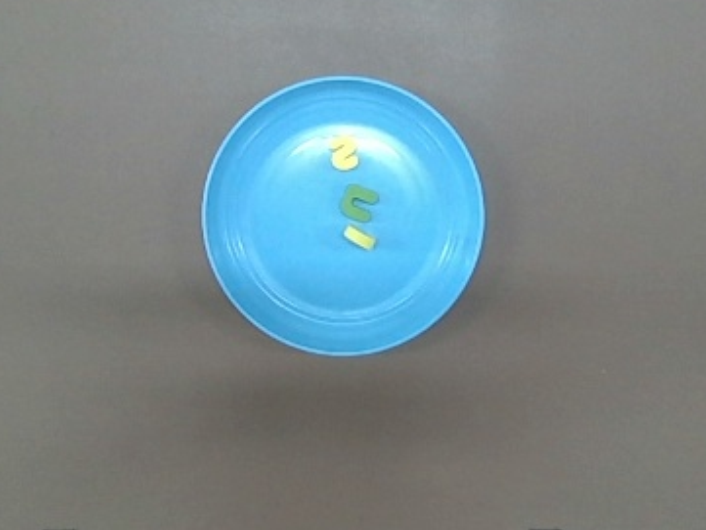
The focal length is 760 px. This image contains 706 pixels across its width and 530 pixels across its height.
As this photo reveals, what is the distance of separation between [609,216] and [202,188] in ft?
0.980

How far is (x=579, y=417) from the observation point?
0.583m

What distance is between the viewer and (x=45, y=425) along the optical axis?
1.910 feet

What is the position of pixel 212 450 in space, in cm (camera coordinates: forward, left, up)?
(58.6, 10.9, -14.3)

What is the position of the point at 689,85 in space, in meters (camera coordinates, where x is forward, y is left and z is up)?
(0.541, -0.242, 0.129)

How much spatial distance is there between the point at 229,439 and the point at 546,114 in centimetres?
34.0

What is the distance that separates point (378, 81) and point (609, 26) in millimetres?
171

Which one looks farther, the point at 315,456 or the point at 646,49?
the point at 315,456

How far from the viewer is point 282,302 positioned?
1.811 feet

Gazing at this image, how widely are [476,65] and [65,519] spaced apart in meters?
0.468

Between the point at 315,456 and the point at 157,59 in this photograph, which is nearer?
the point at 157,59

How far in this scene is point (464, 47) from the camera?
53.6cm

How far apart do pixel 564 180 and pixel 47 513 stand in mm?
472

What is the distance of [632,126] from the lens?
1.791ft

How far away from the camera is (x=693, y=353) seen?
575 millimetres

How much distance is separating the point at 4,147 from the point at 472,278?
35.4 cm

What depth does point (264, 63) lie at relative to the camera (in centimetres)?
53.7

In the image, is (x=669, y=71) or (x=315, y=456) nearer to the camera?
(x=669, y=71)

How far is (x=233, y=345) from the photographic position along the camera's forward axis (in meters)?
0.572

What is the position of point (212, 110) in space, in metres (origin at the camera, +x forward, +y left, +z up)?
(0.542, 0.101, 0.111)

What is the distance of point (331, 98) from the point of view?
528mm
